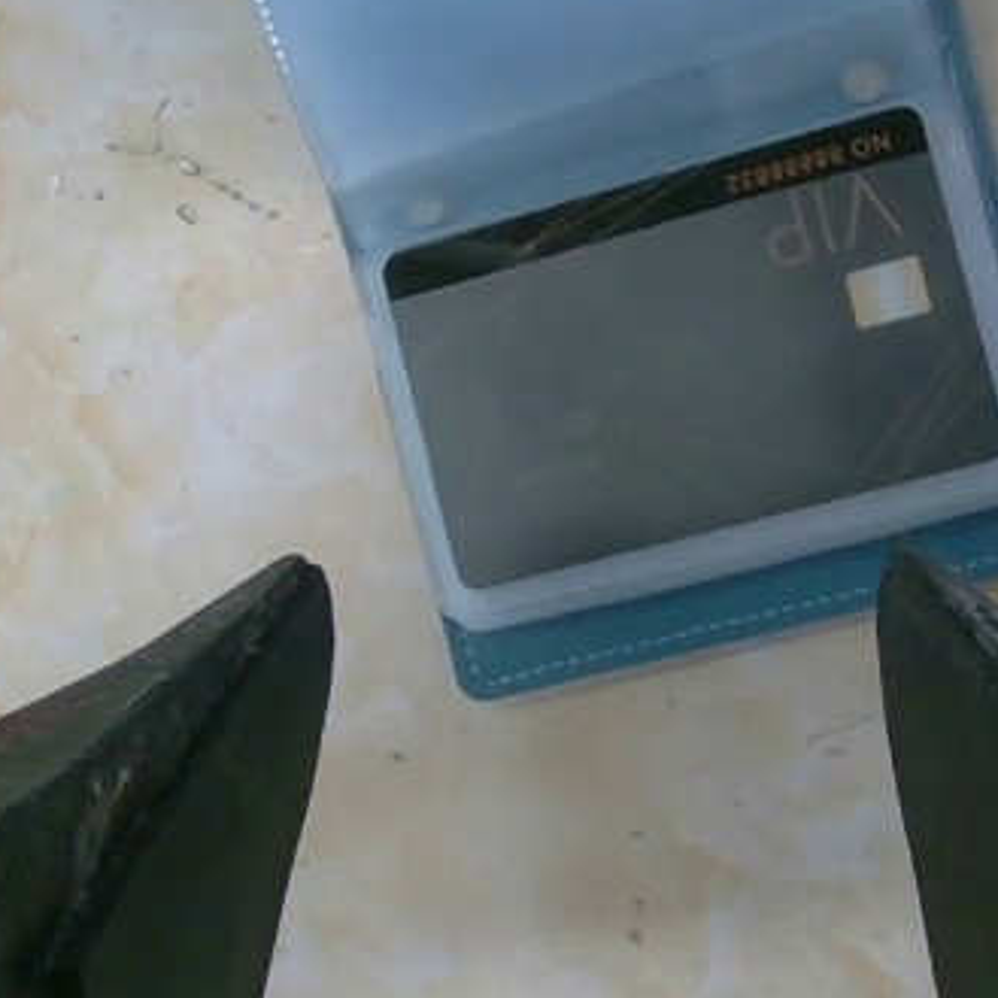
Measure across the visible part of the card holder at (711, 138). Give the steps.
Actual size: about 9.8 cm
Edge pixels: (345, 242), (963, 67)
Size in pixels = sqrt((963 - 345)^2 + (242 - 67)^2) = 642 px
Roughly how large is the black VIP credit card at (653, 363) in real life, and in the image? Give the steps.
Actual size: about 8.5 cm
Edge pixels: (420, 426), (962, 280)
Size in pixels = sqrt((962 - 420)^2 + (426 - 280)^2) = 561 px
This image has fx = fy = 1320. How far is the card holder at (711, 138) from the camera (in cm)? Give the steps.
Distance from the camera = focal length * actual size / size in pixels = 1320 * 9.8 / 642 = 20.1 cm
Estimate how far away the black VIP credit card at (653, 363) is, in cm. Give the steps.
Distance from the camera = focal length * actual size / size in pixels = 1320 * 8.5 / 561 = 20.0 cm
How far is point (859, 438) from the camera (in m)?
0.20
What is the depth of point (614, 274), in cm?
19.9
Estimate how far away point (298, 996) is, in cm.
23.1
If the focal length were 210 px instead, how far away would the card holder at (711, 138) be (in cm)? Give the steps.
Distance from the camera = focal length * actual size / size in pixels = 210 * 9.8 / 642 = 3.2 cm
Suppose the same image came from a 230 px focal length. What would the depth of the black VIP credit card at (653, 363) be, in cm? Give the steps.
Distance from the camera = focal length * actual size / size in pixels = 230 * 8.5 / 561 = 3.5 cm
